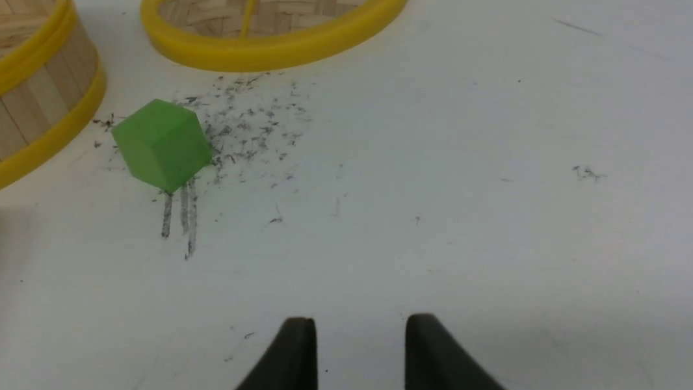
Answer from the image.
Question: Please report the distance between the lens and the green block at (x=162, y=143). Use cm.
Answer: The green block at (x=162, y=143) sits about 31.6 cm away.

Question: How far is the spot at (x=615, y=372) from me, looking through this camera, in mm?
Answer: It's 226 mm away.

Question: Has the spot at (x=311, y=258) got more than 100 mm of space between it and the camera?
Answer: Yes

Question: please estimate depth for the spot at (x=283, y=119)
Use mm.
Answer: The camera is 376 mm from the spot at (x=283, y=119).

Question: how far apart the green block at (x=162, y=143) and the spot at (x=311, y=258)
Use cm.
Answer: About 10.5 cm.

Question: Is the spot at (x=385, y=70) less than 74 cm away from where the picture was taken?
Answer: Yes

